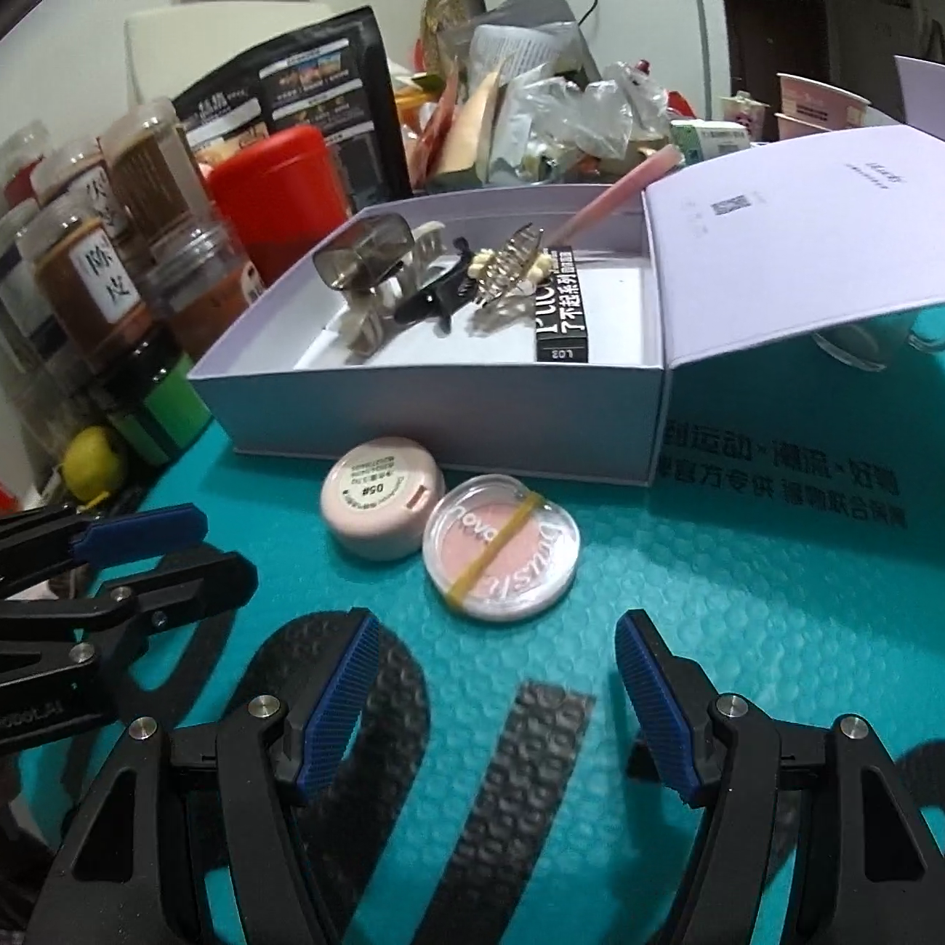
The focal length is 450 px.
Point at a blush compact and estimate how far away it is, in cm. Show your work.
Pixel: (501, 549)
Edges: (461, 611), (535, 493)
Size in pixels = √((535 - 461)² + (611 - 493)²) = 139 px
Actual size ≈ 5.0 cm
Distance from the camera = focal length × actual size / size in pixels = 450 × 5.0 / 139 = 16.2 cm
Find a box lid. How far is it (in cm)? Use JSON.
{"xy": [820, 231], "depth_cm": 11.2}
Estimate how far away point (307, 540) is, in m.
0.181
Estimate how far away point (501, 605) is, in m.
0.141
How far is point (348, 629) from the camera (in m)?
0.104
